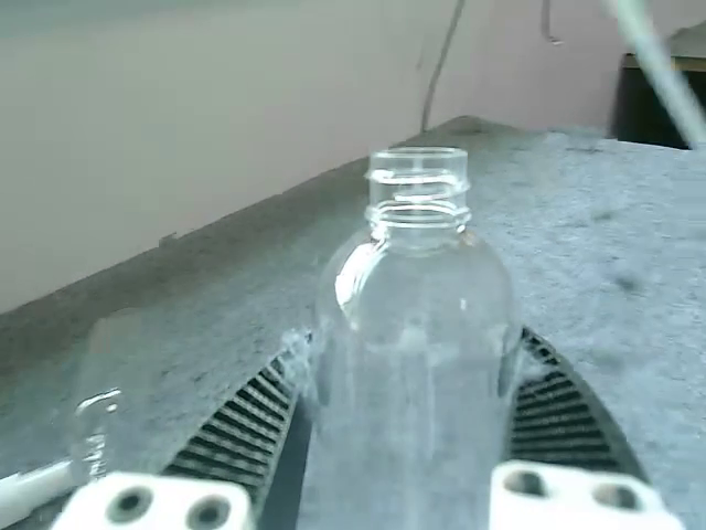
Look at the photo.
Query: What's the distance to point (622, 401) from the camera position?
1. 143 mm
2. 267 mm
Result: 2.
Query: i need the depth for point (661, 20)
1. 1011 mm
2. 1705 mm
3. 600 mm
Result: 1.
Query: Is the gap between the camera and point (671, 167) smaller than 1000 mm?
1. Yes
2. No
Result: 1.
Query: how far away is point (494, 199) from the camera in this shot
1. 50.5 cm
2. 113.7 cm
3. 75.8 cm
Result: 1.
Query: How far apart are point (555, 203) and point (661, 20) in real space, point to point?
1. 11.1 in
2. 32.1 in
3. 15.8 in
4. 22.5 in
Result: 2.
